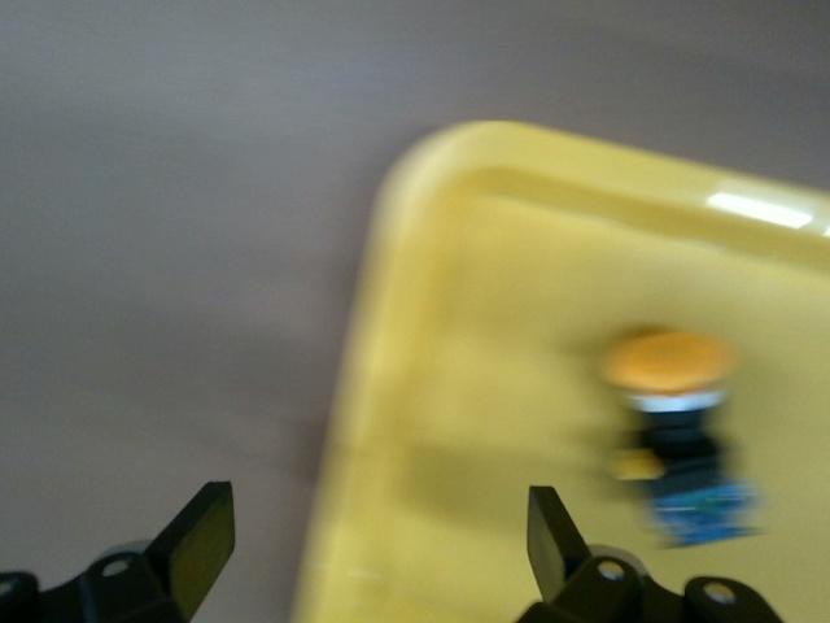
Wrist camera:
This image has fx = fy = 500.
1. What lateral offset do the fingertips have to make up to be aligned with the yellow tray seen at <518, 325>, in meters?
right: 0.053m
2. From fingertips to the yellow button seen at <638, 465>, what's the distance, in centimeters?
around 10.8cm
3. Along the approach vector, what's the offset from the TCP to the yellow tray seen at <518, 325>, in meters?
around 0.051m
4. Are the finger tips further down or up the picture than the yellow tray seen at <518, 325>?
down
